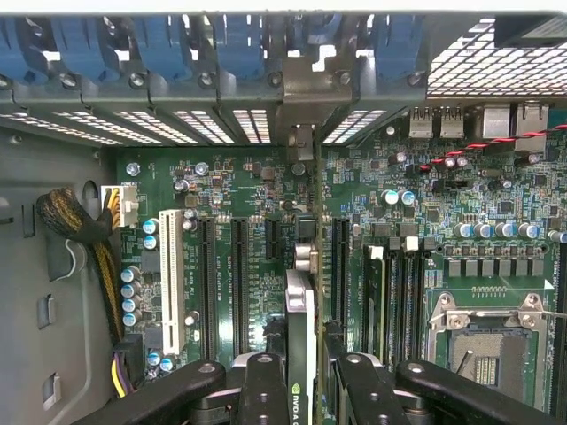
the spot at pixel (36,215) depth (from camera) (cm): 15.3
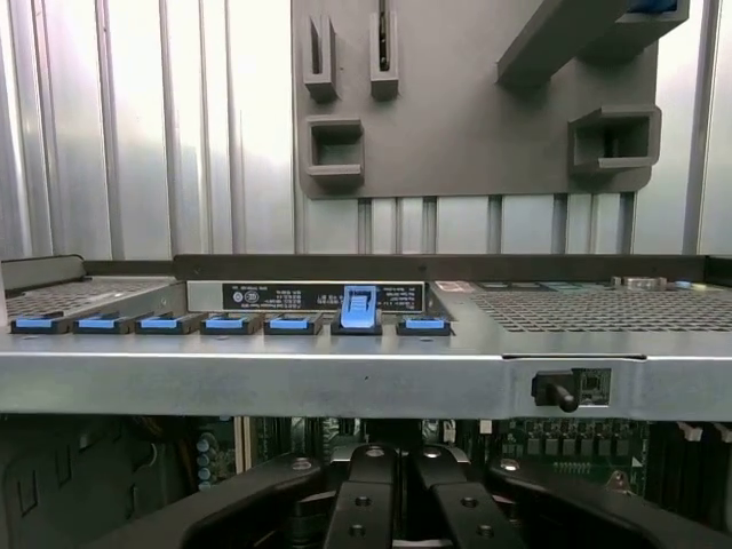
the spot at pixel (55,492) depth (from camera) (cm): 17.3
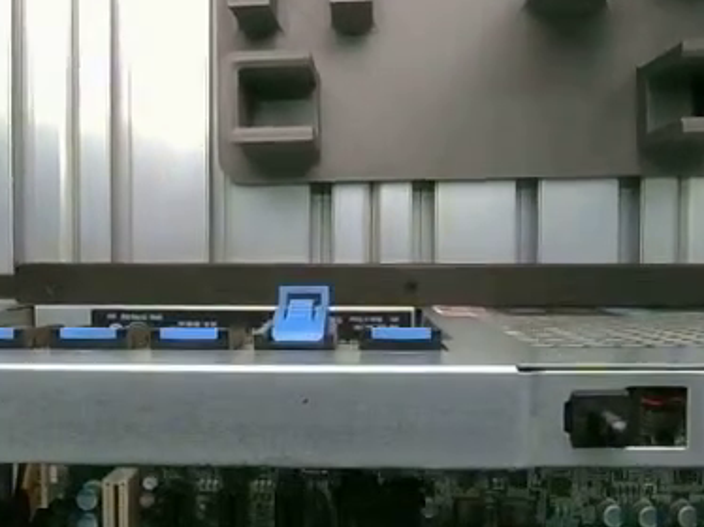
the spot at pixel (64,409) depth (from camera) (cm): 12.3
